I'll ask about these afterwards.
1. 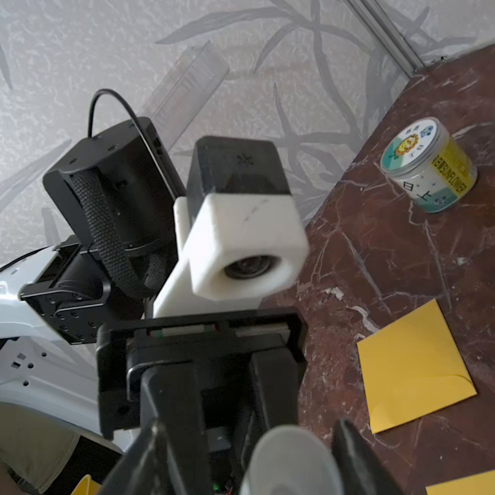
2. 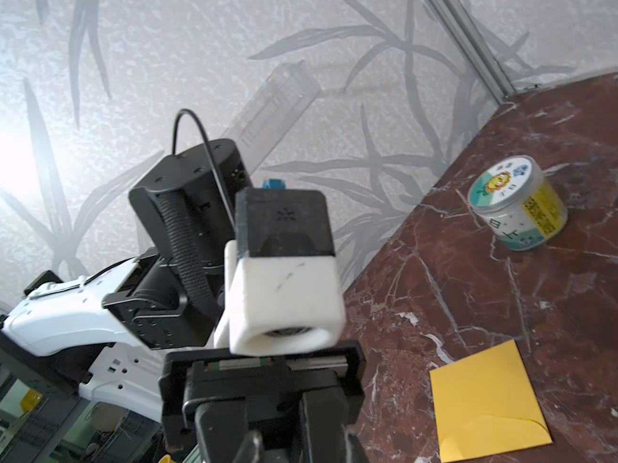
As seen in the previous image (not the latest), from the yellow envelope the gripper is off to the left.
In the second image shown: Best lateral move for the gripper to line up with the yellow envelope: right.
